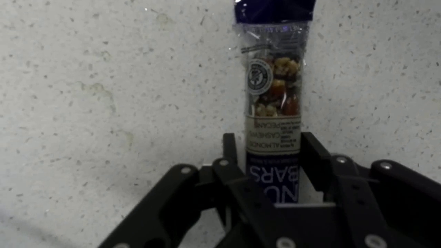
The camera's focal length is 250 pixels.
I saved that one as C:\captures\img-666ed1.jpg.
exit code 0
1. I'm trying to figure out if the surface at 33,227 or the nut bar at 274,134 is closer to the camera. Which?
The nut bar at 274,134
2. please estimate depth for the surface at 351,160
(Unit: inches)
4.8 in
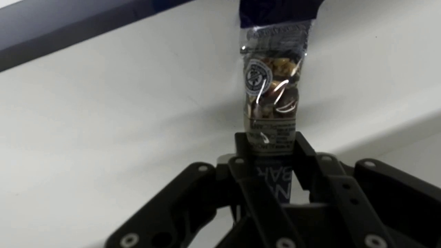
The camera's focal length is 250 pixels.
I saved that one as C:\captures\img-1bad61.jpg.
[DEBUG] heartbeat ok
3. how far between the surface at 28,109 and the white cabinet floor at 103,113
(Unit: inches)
1.4 in
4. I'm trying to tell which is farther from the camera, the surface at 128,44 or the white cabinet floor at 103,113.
The white cabinet floor at 103,113
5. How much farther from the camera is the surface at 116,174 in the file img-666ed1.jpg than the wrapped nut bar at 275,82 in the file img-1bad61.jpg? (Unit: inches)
1.4 in
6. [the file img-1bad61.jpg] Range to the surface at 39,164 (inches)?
6.6 in
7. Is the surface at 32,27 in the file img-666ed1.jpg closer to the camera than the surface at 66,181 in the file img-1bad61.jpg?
Yes
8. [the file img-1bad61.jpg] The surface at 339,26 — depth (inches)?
6.2 in
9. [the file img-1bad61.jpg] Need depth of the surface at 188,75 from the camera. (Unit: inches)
5.9 in
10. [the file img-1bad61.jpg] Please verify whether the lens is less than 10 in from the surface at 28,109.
Yes
